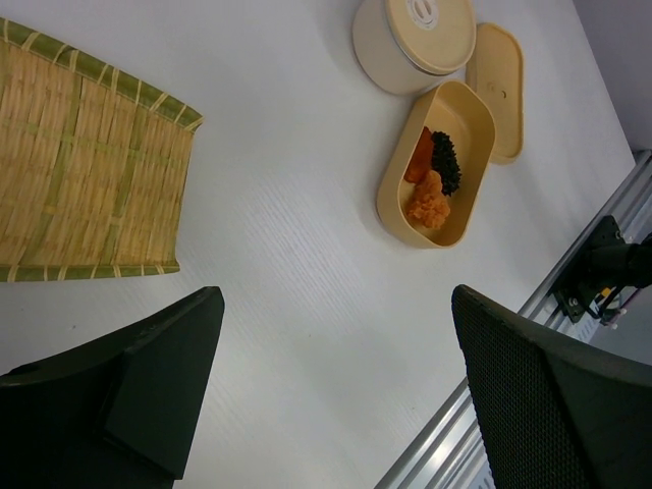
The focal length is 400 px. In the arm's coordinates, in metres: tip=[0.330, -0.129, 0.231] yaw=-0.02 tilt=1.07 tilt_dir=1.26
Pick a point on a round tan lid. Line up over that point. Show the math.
Round tan lid: pixel (433, 31)
Where the gripper would land: (217, 296)
Gap right in the image: about 0.184 m
Gap up in the image: about 0.259 m
Image right, in the arm's axes = (cos(yaw), sin(yaw)) = (cos(-0.02), sin(-0.02)) = (1.000, -0.020)
Image up, in the arm's axes = (-sin(yaw), cos(yaw)) = (0.020, 1.000)
Move = gap right * image right + gap up * image up = 0.184 * (1.000, -0.020) + 0.259 * (0.020, 1.000) = (0.189, 0.255) m
Target = tip + move = (0.330, -0.129) + (0.189, 0.255) = (0.519, 0.126) m
Distance to move = sqrt(0.189^2 + 0.255^2) = 0.317 m
Lined up already (within 0.02 m)? 0.317 >= 0.02, so no
